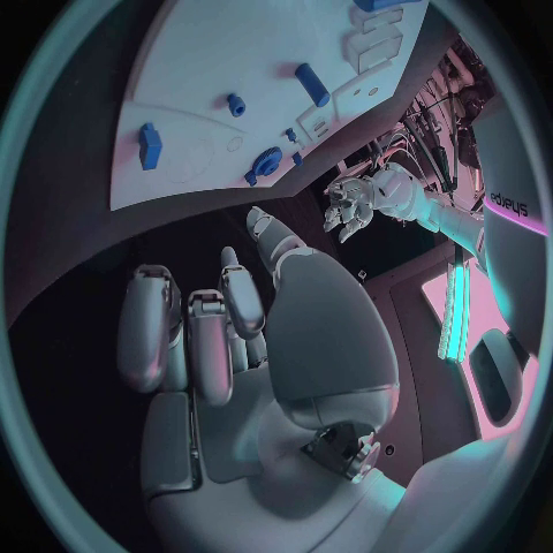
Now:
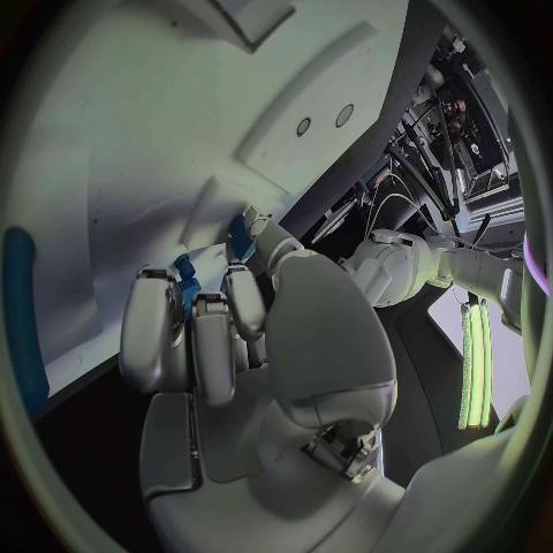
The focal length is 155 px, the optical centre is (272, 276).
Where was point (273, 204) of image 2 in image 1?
[330, 124]
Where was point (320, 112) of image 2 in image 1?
[363, 89]
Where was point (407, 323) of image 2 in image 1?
[401, 292]
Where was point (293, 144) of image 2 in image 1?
[350, 98]
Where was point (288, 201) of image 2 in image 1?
[334, 127]
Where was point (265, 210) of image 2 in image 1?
[327, 125]
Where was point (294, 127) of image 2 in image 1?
[353, 92]
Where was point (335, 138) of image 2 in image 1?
[366, 101]
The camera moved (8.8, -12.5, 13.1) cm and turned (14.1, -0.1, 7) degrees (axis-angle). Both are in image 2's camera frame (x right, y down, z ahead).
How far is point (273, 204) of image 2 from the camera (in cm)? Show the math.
Same point in image 1: (330, 124)
Lens distortion: too large to triangulate
Depth by eye ≈ 16.1 cm
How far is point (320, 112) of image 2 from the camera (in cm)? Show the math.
Same point in image 1: (363, 89)
Lens distortion: too large to triangulate
Depth by eye ≈ 8.1 cm
